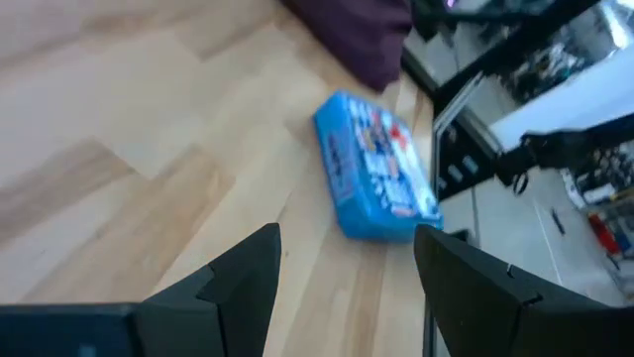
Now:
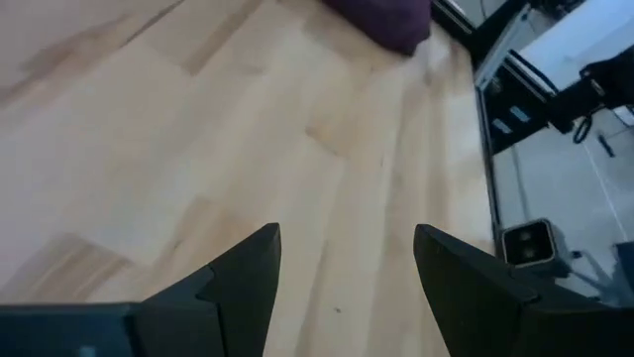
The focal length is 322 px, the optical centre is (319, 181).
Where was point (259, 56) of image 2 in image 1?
[256, 62]
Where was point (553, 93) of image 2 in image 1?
[499, 153]
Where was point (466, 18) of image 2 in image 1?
[431, 75]
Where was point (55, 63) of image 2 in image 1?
[106, 29]
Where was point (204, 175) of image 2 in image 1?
[199, 132]
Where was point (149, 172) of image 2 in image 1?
[159, 118]
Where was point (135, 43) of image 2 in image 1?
[164, 29]
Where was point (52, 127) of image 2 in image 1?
[97, 69]
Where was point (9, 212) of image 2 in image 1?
[60, 115]
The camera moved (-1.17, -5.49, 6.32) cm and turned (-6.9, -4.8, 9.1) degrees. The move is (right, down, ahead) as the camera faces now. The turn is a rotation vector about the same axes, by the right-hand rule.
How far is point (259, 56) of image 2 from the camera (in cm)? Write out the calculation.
In image 1: (256, 62)
Lens distortion: small
Without the rotation = (256, 62) rotated by (6.9, 4.8, -9.1) degrees = (259, 28)
Disparity in y = 28 − 56 = -28 px
Pixels from centre = 28 − 181 = -153 px
Depth = (focal length × move down − pixels from centre × move ahead) ÷ disparity = (322 × (-5.49) − (-153) × 6.32) ÷ (-28) = (-1767.78 − (-966.96)) ÷ (-28) = -800.82 ÷ (-28) = 28.6 cm
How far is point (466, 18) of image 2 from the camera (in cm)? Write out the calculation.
In image 1: (431, 75)
Lens distortion: small
Without the rotation = (431, 75) rotated by (6.9, 4.8, -9.1) degrees = (446, 5)
Disparity in x = 446 − 466 = -20 px
Pixels from centre = 446 − 319 = 127 px
Depth = (focal length × move right − pixels from centre × move ahead) ÷ disparity = (322 × (-1.17) − 127 × 6.32) ÷ (-20) = (-376.74 − 802.64) ÷ (-20) = -1179.38 ÷ (-20) = 59.0 cm
